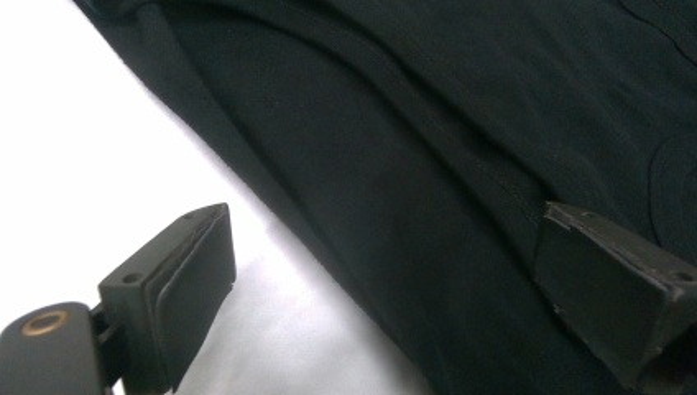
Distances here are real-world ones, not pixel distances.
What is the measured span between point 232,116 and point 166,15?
52 mm

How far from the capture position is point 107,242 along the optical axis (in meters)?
0.119

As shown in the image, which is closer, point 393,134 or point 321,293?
point 321,293

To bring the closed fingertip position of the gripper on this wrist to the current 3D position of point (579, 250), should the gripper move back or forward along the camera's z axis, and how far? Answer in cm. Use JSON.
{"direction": "back", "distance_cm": 3.5}

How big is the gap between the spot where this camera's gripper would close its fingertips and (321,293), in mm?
35

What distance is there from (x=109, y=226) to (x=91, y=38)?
0.252 feet

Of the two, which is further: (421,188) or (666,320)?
(421,188)

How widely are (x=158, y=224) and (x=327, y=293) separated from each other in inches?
2.52

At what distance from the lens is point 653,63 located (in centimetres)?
22.2

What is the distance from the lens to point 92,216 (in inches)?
4.72

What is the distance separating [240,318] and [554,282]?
9.6 centimetres

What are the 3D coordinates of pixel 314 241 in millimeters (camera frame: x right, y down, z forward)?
(-12, 15, 121)

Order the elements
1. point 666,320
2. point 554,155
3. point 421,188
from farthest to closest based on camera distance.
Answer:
point 554,155
point 421,188
point 666,320

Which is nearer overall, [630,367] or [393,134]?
[630,367]

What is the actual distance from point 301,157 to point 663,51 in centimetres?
25.3

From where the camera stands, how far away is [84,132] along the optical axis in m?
0.127

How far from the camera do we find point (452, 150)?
0.153 metres

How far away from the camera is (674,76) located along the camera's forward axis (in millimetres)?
221

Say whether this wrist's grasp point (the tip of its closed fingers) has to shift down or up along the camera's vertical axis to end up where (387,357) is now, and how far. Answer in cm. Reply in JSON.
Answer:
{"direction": "down", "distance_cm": 4.3}

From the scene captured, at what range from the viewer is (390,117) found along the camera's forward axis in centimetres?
15.4

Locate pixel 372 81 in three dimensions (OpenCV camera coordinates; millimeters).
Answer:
(10, -50, 155)

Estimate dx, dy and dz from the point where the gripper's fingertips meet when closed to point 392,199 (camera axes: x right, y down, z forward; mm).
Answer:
(7, -7, 23)

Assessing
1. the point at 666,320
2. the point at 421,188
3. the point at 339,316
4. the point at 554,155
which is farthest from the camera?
the point at 554,155

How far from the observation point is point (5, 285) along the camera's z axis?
107mm

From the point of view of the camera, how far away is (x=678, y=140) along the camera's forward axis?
19.6 centimetres

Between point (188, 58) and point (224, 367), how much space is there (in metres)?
0.109

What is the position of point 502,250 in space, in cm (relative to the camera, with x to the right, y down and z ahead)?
(6.1, 2.1, 14.2)
